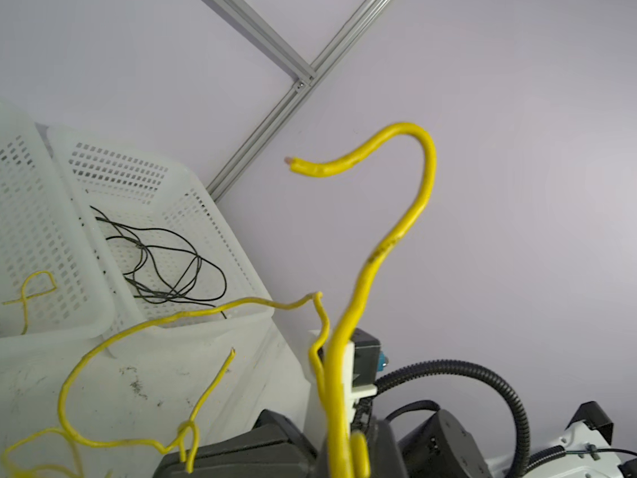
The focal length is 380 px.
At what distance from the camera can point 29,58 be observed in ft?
1.802

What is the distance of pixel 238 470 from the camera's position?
0.740 ft

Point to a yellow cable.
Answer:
(390, 241)

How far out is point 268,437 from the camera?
25.7 centimetres

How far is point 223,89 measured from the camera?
0.782 m

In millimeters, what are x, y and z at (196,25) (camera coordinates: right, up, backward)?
(-197, 329, -644)

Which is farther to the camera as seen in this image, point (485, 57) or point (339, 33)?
point (339, 33)

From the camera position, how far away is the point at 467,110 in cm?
73.7

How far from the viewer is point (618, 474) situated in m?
0.344

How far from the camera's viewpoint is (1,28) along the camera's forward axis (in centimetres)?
50.7

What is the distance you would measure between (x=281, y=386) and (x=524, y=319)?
0.469 metres

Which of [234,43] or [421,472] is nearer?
[421,472]

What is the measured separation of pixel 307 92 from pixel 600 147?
619 millimetres

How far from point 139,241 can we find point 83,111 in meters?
0.211

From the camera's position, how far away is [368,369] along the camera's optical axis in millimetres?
258

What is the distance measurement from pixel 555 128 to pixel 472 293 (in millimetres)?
331

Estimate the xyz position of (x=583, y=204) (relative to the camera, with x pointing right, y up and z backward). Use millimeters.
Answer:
(481, 59, -638)

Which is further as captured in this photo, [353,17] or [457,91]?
[353,17]
